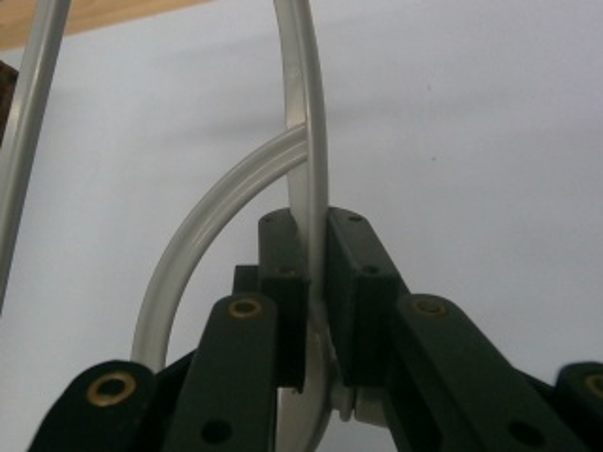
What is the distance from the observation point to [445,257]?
0.186 meters

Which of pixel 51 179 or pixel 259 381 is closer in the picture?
pixel 259 381

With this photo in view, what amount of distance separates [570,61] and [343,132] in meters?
0.104

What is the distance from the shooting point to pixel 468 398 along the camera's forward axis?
5.3 cm

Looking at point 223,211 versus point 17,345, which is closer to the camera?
point 223,211

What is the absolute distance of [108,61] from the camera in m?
0.302

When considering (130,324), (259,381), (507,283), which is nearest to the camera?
(259,381)

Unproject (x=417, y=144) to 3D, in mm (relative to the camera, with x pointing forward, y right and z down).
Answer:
(204, 56, -40)

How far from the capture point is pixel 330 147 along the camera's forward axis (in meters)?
0.219

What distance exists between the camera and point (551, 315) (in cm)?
16.8

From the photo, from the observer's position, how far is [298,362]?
8.0 centimetres

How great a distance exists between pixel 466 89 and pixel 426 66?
0.024 metres

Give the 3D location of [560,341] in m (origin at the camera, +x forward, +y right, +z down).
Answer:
(0.165, 0.099, 0.045)

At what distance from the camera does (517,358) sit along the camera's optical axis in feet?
0.549

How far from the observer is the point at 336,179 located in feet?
0.699

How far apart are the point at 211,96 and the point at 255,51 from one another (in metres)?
0.039

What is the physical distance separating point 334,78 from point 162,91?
0.398ft
